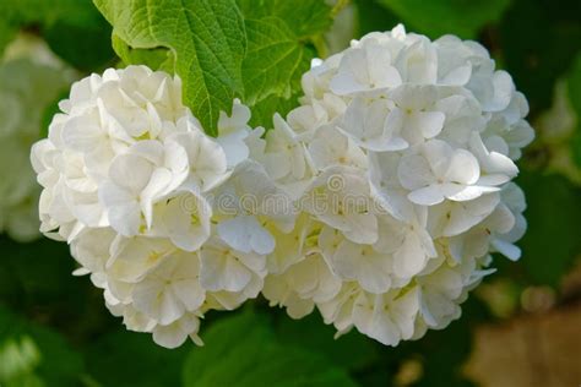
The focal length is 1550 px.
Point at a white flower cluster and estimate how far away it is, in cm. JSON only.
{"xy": [293, 192], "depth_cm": 37.0}
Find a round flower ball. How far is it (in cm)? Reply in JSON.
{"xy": [396, 183], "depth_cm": 36.9}
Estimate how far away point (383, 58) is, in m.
0.380
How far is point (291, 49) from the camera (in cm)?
41.4
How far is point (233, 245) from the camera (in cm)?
35.7
